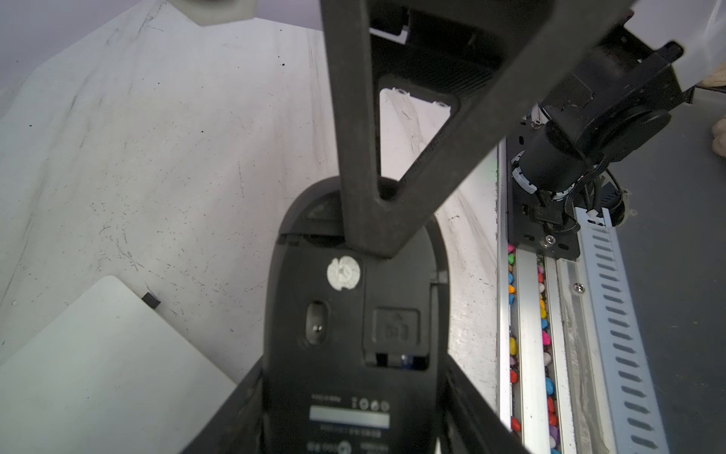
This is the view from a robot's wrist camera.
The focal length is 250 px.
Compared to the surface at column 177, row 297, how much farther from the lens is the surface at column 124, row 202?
4.7 cm

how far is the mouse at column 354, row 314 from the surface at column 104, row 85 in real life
53.8 cm

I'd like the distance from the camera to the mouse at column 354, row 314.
7.6 cm

